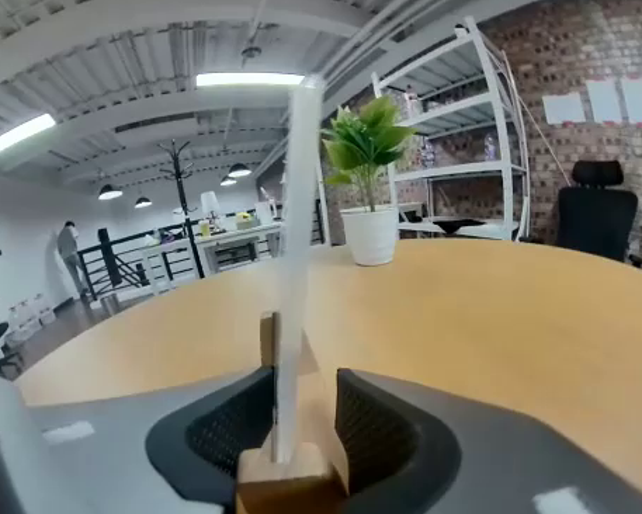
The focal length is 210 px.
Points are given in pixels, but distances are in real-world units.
The distance of point (x=454, y=325) from point (x=177, y=127) is about sixteen feet.
Point (x=489, y=138) is at a depth of four feet.
The camera depth at point (x=177, y=127) is ten feet.
